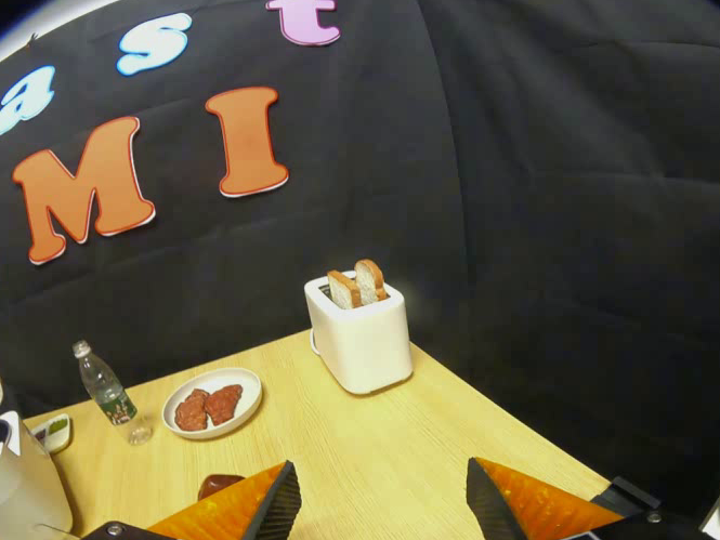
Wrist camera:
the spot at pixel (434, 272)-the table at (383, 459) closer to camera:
the table at (383, 459)
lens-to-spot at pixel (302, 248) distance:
87.1 centimeters
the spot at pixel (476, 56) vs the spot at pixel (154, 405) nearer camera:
the spot at pixel (154, 405)
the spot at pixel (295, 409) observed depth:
52.6 centimeters
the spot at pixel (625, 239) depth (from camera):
55.4 centimeters
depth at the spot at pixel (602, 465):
62.6 centimeters
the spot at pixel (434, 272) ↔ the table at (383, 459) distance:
71.1 centimeters
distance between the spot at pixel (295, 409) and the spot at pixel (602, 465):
83.5 centimeters
